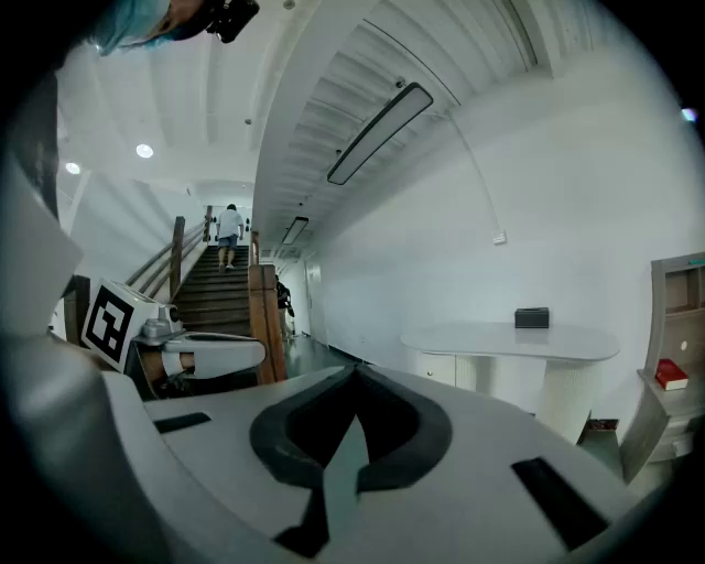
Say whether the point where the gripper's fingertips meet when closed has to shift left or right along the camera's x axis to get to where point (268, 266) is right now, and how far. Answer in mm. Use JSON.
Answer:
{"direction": "left", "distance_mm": 543}

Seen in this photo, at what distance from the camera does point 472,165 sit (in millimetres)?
1014

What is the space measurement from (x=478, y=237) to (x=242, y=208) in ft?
17.889

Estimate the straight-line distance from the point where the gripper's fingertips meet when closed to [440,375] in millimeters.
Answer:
948

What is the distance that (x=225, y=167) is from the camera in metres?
2.890

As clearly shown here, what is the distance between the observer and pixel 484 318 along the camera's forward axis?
1.031 metres

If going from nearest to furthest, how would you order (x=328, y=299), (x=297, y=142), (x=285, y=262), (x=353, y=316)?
(x=297, y=142) → (x=353, y=316) → (x=328, y=299) → (x=285, y=262)

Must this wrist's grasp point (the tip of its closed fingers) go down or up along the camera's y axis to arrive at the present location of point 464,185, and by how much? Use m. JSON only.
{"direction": "up", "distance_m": 0.834}

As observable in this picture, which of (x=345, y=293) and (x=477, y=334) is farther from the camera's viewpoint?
(x=345, y=293)

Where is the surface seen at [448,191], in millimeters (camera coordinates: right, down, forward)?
(810, -779, 1218)

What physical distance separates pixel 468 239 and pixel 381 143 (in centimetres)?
106.5

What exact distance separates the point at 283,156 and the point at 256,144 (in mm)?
2310

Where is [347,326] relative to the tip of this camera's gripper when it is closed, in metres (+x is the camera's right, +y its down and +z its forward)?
(-0.110, 0.682, 2.549)

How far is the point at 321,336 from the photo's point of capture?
11.904 ft

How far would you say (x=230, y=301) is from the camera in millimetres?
2451

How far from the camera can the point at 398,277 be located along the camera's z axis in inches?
69.15

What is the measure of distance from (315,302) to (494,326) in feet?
11.388

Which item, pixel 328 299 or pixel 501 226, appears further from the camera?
pixel 328 299

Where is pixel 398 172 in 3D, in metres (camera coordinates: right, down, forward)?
(0.497, -1.250, 1.673)

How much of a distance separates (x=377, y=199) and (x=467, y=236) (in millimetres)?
1244

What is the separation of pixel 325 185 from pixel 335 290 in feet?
5.702

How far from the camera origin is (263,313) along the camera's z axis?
939mm

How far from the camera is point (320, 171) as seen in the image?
1920mm

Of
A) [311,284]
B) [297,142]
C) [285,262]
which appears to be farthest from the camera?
[285,262]

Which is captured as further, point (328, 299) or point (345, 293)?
point (328, 299)

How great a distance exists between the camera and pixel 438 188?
1.295 metres

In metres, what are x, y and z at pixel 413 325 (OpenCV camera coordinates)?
(0.590, 0.440, 1.586)
